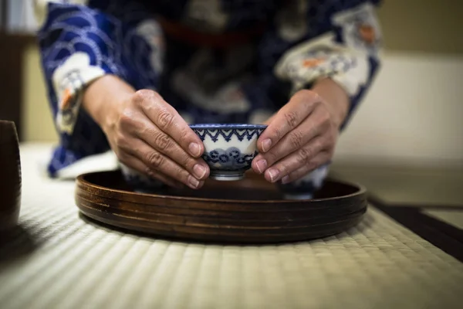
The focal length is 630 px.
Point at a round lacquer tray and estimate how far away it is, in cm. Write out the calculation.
Pixel: (221, 210)
Opposite edges: (76, 201), (363, 215)
Apparent span = √((363 - 76)² + (215 - 201)²) = 287 px
Actual span ≈ 31.5 cm
Distance = focal length × actual span / apparent span = 630 × 31.5 / 287 = 69.1 cm
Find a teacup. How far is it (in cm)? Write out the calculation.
Pixel: (228, 148)
Opposite edges: (204, 151), (256, 145)
Apparent span = √((256 - 204)² + (151 - 145)²) = 52 px
Actual span ≈ 5.8 cm
Distance = focal length × actual span / apparent span = 630 × 5.8 / 52 = 70.3 cm
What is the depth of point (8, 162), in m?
0.642
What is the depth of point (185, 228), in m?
0.680
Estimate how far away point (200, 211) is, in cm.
67.2
